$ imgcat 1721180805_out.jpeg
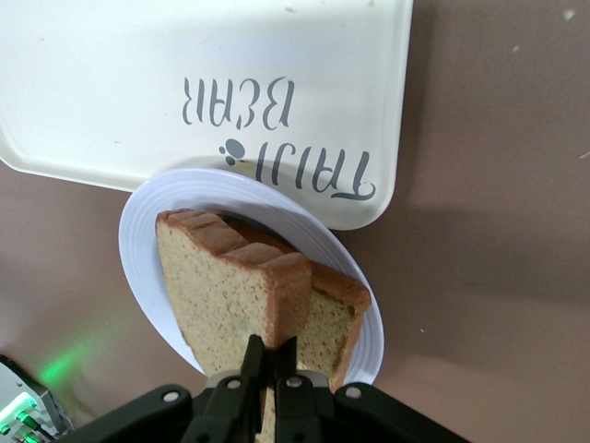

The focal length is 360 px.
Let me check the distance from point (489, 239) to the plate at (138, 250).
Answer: 24.9 cm
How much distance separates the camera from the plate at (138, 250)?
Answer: 28.4 cm
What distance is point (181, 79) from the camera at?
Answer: 22.8 cm
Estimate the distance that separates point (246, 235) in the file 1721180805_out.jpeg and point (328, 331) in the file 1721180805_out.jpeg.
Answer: 8.0 cm
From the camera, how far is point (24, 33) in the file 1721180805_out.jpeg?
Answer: 26.5 cm
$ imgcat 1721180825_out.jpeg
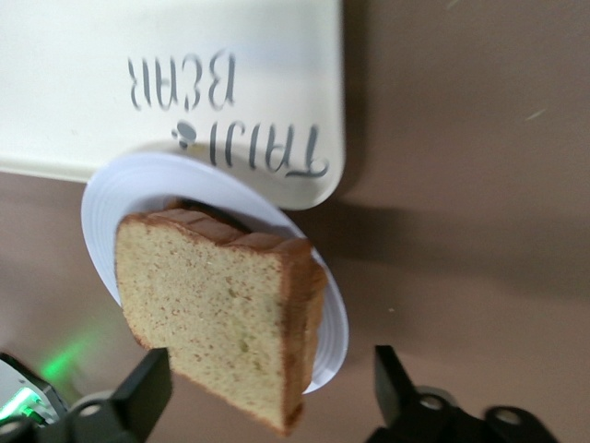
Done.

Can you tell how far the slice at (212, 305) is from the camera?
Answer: 19.8 cm
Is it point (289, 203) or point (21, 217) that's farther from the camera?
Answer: point (21, 217)
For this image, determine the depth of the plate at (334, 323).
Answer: 21.9 cm
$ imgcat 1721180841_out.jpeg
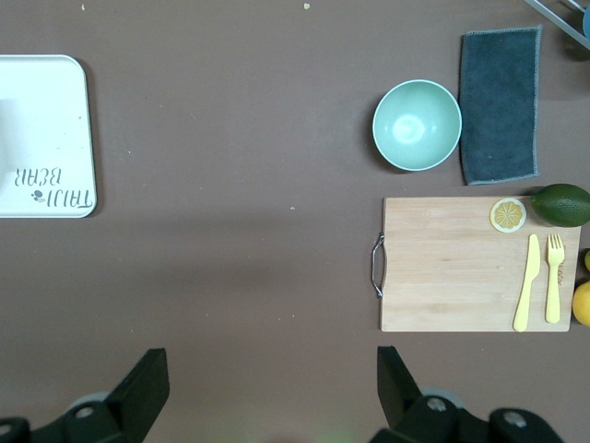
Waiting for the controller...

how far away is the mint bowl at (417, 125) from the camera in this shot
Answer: 57.0 cm
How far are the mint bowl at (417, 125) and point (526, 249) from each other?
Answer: 28.4 cm
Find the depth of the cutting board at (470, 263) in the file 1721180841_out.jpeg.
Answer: 60.6 cm
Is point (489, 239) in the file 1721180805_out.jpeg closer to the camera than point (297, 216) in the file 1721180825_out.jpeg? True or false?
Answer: true
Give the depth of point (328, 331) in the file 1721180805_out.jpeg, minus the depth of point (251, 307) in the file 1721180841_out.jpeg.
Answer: -42.9 cm
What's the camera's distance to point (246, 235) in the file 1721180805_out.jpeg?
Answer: 23.4 cm
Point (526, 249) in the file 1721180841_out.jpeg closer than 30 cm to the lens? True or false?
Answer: false
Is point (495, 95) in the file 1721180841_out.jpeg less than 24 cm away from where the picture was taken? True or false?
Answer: false
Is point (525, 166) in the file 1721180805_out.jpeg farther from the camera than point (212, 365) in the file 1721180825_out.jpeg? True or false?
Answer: false
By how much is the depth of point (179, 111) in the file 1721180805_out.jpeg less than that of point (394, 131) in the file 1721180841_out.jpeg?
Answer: 33.2 cm
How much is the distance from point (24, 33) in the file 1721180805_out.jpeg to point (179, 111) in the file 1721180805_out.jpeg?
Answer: 14.3 cm
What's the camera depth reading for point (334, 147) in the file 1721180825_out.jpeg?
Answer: 19.1 cm
